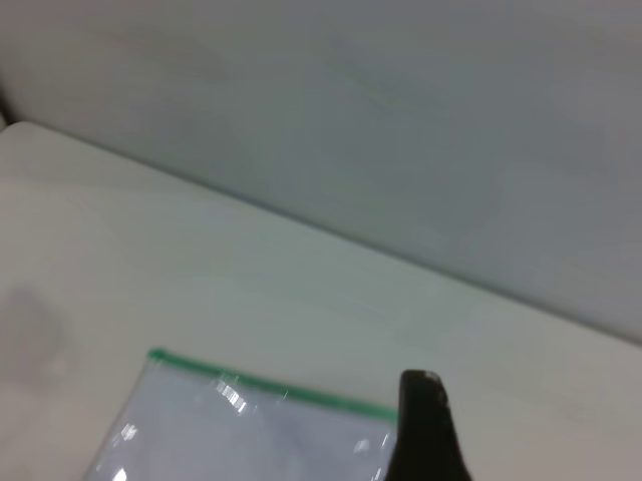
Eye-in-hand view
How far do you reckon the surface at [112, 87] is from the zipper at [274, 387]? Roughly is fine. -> 0.44 m
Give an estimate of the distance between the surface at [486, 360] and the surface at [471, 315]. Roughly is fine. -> 0.06 m
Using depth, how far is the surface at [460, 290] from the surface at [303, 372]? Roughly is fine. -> 0.23 m
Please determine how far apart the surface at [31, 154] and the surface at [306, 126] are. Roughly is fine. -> 0.50 m
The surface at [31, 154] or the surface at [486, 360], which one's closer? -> the surface at [486, 360]
